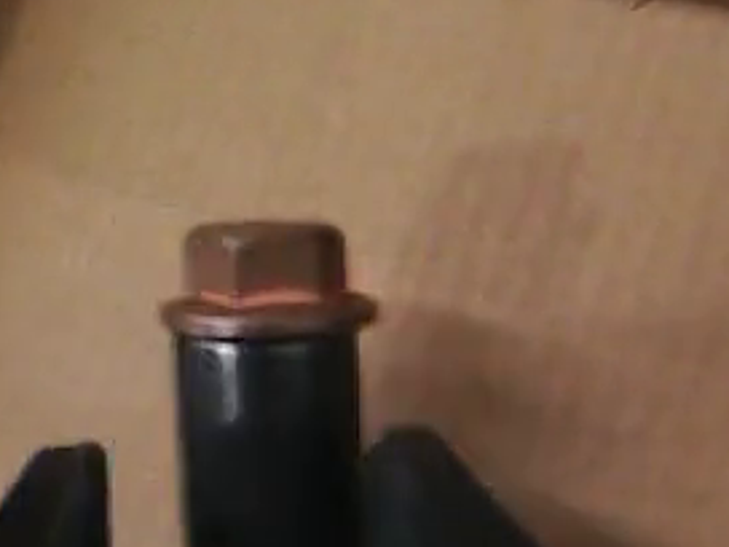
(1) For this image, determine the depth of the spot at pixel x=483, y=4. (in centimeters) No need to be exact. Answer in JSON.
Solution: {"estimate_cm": 16}
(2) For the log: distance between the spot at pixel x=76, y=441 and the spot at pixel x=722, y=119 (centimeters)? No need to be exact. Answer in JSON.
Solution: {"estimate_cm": 9}
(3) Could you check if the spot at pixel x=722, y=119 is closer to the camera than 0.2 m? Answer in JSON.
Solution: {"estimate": true}
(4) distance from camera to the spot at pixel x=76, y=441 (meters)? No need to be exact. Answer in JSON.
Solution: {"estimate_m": 0.17}
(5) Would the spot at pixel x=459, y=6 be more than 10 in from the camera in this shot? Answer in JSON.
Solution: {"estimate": false}
